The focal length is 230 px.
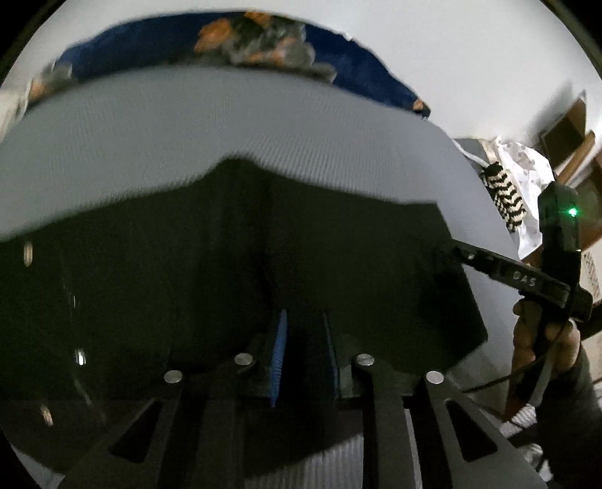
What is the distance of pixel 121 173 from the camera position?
16.1 cm

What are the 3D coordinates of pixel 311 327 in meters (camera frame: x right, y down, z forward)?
(0.007, 0.051, 0.159)

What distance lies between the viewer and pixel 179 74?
259 mm

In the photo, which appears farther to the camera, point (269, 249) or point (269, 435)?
point (269, 249)

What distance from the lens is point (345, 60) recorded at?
345 millimetres

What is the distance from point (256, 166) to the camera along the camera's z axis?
185mm

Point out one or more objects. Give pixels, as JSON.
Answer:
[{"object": "blue floral blanket", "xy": [263, 45]}]

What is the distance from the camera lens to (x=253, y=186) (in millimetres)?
184

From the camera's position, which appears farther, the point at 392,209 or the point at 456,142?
the point at 456,142

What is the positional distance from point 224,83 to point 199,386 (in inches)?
15.44

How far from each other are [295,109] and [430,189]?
0.825ft

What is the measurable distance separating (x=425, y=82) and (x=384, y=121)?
0.353m

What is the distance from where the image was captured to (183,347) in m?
0.125

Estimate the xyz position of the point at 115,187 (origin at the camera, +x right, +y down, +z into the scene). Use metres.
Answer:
(-0.170, -0.062, 0.154)

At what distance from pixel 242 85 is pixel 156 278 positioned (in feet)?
1.066

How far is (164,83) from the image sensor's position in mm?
237

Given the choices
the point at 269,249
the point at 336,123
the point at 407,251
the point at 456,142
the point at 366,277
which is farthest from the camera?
the point at 456,142

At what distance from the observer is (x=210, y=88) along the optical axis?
259mm
